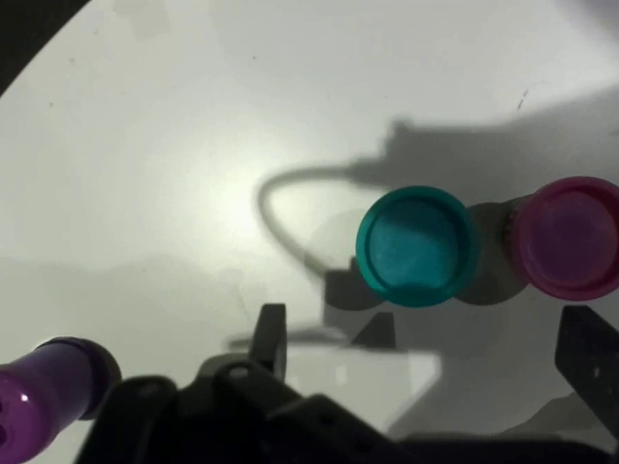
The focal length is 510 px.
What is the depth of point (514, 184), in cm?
26.0
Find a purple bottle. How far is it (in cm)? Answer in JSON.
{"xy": [18, 408], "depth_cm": 22.7}
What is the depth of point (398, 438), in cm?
28.2
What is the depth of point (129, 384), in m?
0.11
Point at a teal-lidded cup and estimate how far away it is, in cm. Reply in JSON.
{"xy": [418, 246], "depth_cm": 21.5}
